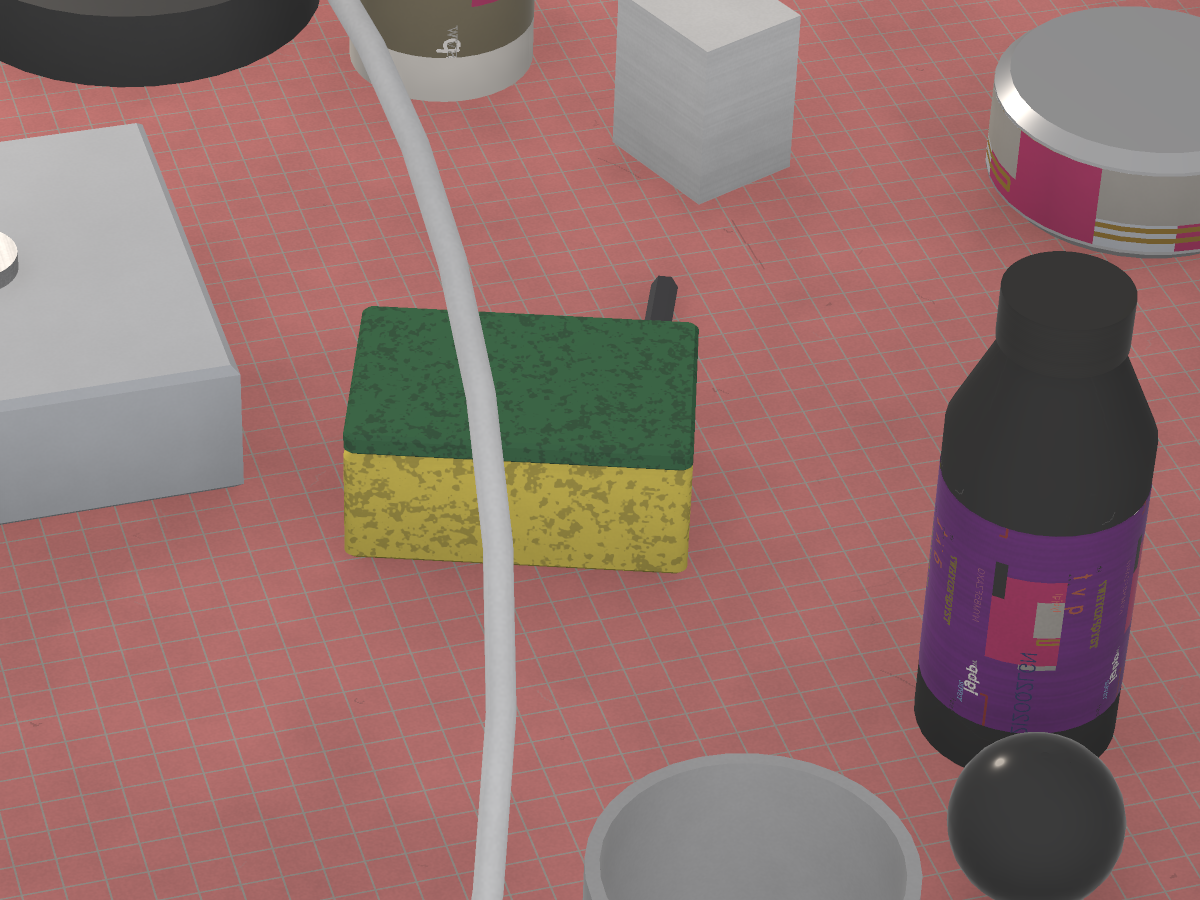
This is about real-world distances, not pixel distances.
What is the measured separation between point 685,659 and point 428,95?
0.256 m

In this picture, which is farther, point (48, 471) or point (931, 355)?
point (931, 355)

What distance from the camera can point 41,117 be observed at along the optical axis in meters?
1.114

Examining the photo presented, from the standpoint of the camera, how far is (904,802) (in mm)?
896

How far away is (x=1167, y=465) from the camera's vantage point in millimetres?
1001

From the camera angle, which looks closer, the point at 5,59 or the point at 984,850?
the point at 984,850

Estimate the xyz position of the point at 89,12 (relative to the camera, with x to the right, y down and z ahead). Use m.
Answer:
(-0.147, -0.126, 1.115)

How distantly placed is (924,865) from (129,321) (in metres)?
0.248

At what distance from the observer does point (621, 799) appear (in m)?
0.773

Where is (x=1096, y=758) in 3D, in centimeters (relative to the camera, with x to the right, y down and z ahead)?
(11.0, 6.9, 85.8)

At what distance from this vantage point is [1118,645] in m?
0.891

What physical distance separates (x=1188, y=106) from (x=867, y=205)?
0.307 ft

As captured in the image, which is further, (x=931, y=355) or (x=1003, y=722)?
(x=931, y=355)

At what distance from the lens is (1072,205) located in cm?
106.7

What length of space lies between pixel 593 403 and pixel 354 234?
5.84 inches

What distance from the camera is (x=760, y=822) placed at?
0.792 meters

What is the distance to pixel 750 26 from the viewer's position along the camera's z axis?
42.11 inches
